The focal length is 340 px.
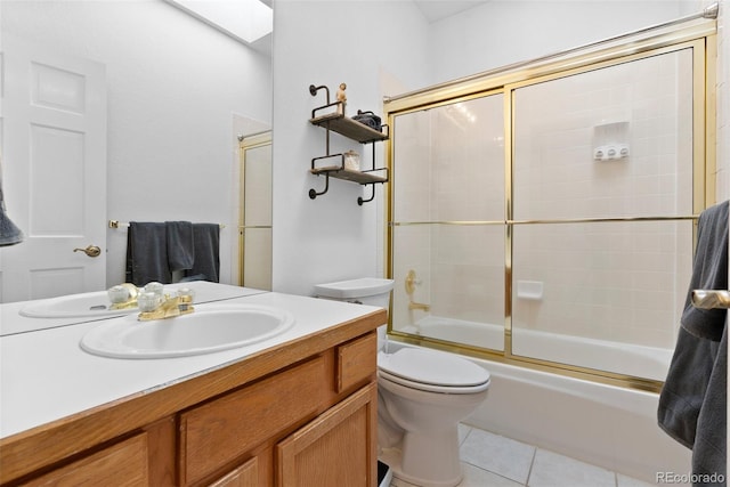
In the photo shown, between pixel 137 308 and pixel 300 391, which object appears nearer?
pixel 300 391

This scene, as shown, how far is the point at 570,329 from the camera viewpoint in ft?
7.01

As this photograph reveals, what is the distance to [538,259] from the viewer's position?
2.22m

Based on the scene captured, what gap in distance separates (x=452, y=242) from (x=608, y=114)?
3.98 ft

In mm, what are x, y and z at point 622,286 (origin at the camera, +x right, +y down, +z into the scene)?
(1547, 261, 2023)

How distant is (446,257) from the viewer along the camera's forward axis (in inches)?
98.3

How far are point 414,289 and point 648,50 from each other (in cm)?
174

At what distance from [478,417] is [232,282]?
1440 mm

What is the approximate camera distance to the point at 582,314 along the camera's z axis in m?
2.12

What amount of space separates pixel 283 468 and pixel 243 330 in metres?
0.40

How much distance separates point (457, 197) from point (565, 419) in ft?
4.90

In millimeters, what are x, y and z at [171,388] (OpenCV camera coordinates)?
(-293, 220, 510)

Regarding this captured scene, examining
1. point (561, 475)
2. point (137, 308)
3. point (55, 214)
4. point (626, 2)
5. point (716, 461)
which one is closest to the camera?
point (716, 461)

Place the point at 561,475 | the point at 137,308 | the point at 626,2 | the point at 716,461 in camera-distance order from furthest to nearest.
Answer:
the point at 626,2
the point at 561,475
the point at 137,308
the point at 716,461

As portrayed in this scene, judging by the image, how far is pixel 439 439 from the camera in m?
1.38

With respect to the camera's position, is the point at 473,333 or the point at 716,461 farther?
the point at 473,333

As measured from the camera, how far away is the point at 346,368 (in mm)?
870

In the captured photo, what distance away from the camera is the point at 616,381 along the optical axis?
1.51 metres

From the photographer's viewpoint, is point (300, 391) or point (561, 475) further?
point (561, 475)

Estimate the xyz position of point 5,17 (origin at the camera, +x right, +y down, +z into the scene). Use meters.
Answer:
(-0.79, -0.49, 0.74)

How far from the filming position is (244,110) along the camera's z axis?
1.24 meters

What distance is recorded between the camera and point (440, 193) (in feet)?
8.35

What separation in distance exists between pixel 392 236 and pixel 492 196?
0.76 m
